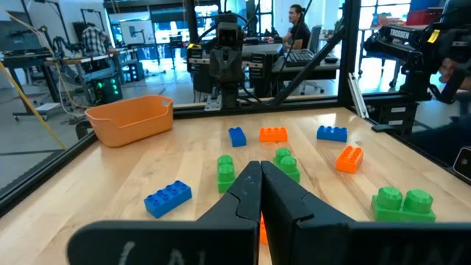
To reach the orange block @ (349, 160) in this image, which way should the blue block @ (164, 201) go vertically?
up
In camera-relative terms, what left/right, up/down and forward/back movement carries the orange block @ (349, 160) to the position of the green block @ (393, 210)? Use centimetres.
0.4 cm to the right / 5.0 cm down / 11.1 cm back
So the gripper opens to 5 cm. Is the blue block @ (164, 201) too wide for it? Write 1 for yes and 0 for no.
0
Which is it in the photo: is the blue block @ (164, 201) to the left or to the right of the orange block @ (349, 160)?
left
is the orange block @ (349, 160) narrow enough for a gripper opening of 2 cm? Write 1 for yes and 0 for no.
0
